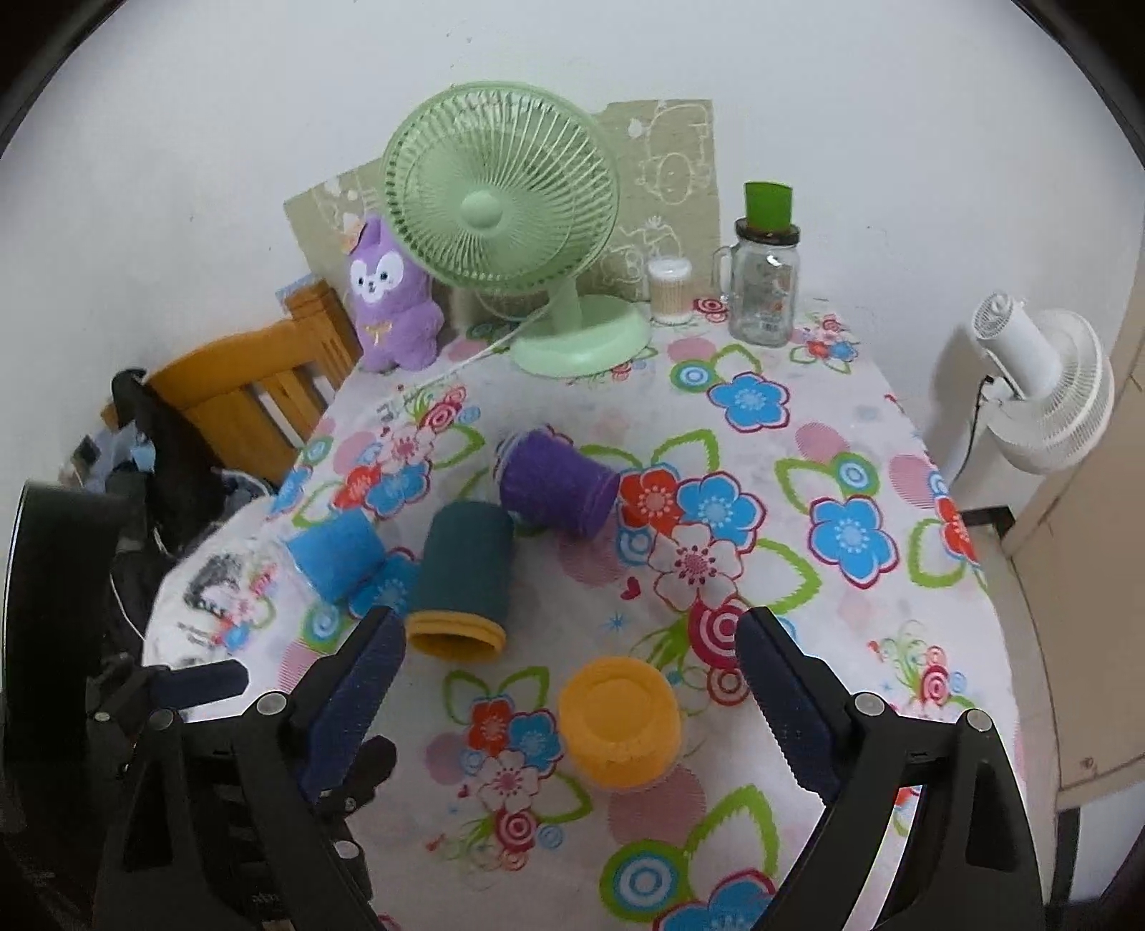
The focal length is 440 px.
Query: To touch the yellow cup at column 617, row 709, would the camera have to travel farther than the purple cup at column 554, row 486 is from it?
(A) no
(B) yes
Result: A
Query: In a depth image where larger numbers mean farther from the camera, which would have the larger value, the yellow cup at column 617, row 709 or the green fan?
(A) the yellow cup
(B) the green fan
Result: B
